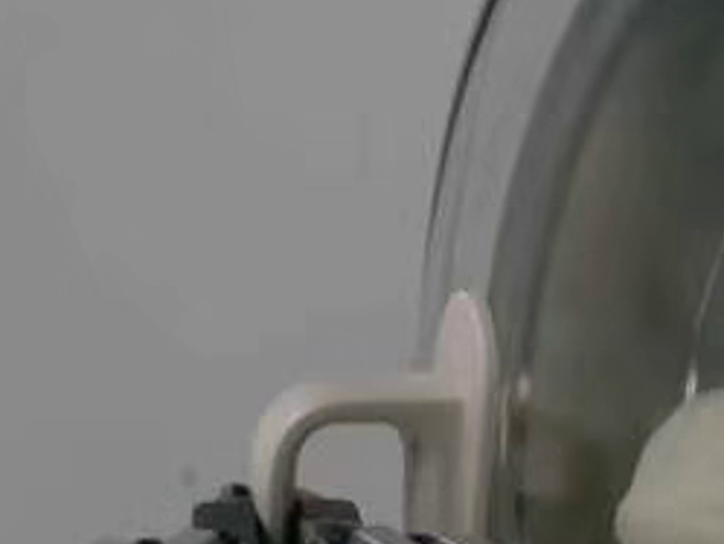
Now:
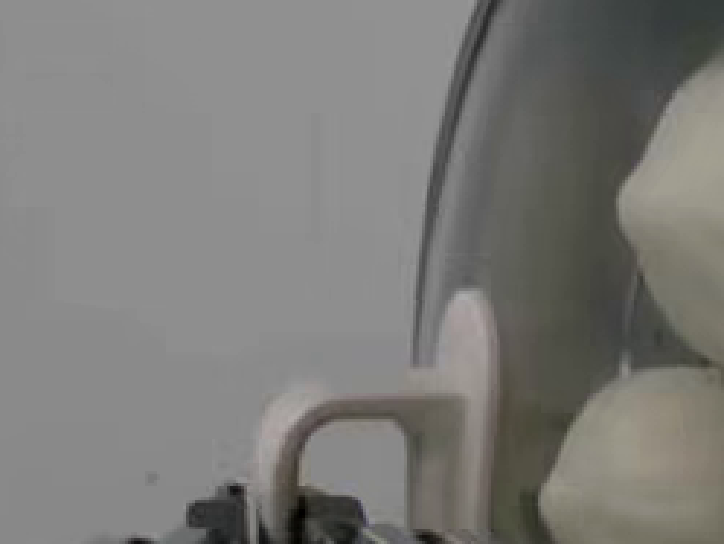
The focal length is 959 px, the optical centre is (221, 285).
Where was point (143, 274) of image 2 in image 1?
[188, 277]
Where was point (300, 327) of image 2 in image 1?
[344, 335]
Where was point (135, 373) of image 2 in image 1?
[175, 377]
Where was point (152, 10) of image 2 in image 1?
[206, 11]
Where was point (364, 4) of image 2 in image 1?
[419, 12]
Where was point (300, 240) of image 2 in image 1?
[347, 247]
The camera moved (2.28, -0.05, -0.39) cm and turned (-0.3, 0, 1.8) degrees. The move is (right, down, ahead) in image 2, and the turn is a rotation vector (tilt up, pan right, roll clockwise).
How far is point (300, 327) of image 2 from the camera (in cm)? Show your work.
Match in image 1: (344, 335)
Lens distortion: small
With the camera's turn undone = (344, 335) rotated by (0.3, 0, -1.8) degrees = (345, 326)
Shift in x = 345 − 300 = 45 px
Pixels from centre = 345 − 221 = 124 px
Depth = (focal length × move right − pixels from centre × move ahead) / shift = (959 × 2.28 − 124 × (-0.39)) / 45 = (2186.52 − (-48.36)) / 45 = 2234.88 / 45 = 49.7 cm
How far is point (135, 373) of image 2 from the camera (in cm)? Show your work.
Match in image 1: (175, 377)
Lens distortion: small
With the camera's turn undone = (175, 377) rotated by (0.3, 0, -1.8) degrees = (178, 373)
Shift in x = 178 − 135 = 43 px
Pixels from centre = 178 − 221 = -43 px
Depth = (focal length × move right − pixels from centre × move ahead) / shift = (959 × 2.28 − (-43) × (-0.39)) / 43 = (2186.52 − 16.77) / 43 = 2169.75 / 43 = 50.5 cm
